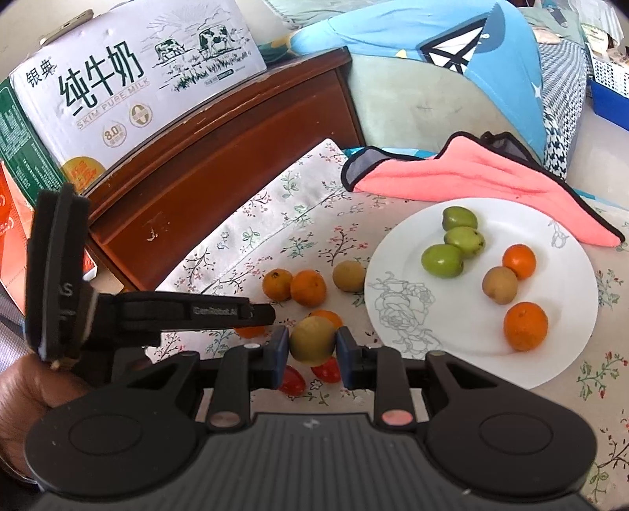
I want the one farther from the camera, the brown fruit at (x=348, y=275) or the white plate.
The brown fruit.
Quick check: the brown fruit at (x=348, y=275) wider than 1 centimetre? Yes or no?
Yes.
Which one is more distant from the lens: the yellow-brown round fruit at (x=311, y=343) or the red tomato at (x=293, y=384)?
The red tomato.
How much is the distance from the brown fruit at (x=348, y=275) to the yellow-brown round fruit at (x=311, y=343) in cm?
12.9 centimetres.
